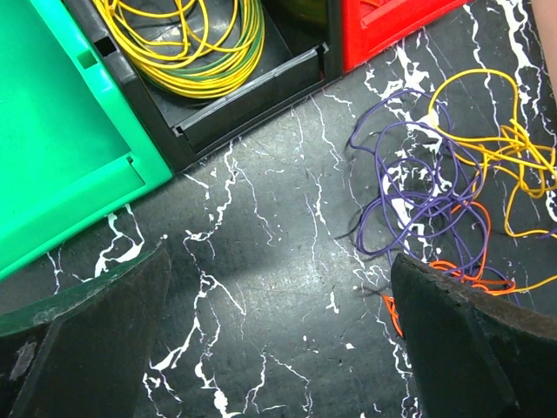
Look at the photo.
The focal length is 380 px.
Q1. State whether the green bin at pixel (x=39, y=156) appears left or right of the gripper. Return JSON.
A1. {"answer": "left"}

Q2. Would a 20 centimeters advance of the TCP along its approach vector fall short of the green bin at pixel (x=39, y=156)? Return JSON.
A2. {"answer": false}

